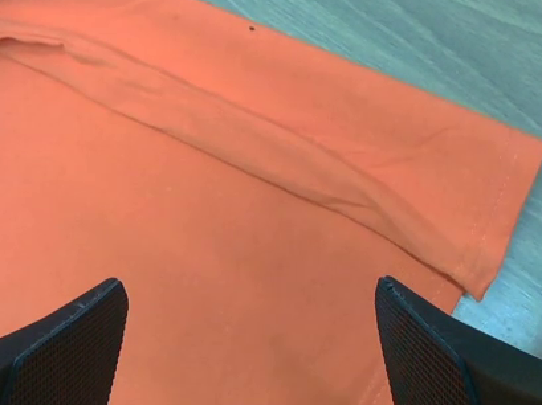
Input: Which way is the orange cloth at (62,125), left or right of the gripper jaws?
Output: Going by the photo, left.
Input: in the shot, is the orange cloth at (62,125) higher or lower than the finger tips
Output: In the shot, the orange cloth at (62,125) appears higher than the finger tips.
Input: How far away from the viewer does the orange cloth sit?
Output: 12.2 inches.
